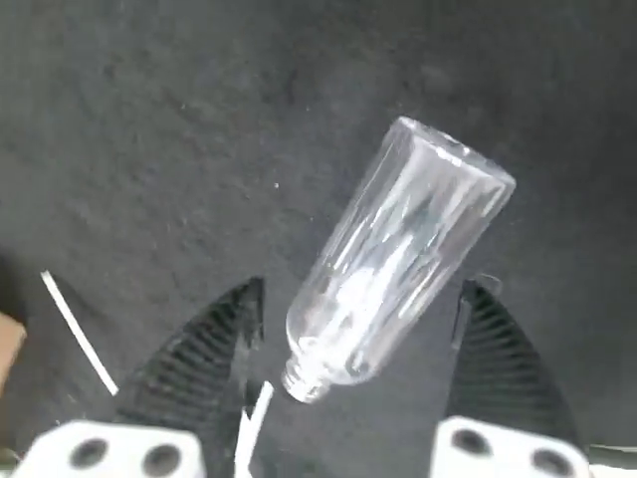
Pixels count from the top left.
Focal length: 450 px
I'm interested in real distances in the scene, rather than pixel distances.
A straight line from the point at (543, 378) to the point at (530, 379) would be 0.1 in long.
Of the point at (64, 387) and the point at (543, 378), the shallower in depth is the point at (543, 378).
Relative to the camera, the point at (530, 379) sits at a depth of 3.5 in.
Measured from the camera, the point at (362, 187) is 6.3 in away.
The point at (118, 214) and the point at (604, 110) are 6.9 in apart.
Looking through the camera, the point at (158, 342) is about 8.0 in away.
